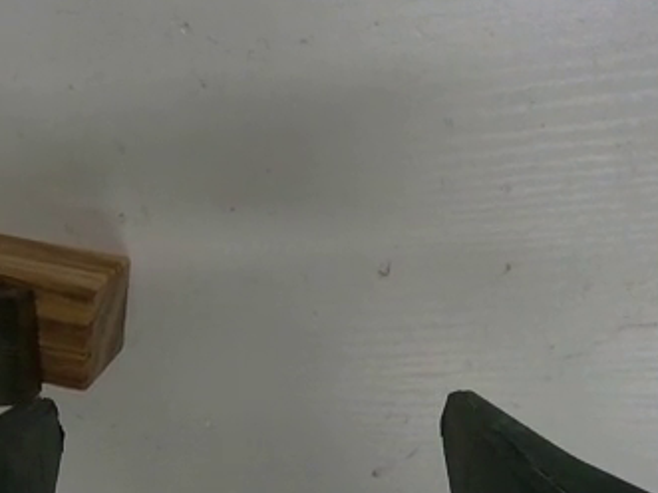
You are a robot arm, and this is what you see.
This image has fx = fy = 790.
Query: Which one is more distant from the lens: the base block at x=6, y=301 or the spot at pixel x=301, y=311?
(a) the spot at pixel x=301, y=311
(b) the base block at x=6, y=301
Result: (a)
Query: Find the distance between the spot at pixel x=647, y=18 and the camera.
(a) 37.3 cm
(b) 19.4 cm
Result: (b)
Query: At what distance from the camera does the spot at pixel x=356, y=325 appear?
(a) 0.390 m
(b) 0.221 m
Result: (b)
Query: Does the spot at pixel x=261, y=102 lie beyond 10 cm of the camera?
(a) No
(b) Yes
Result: (b)
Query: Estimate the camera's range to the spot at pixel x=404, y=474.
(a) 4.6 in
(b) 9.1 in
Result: (b)
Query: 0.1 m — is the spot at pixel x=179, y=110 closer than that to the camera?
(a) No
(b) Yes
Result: (a)
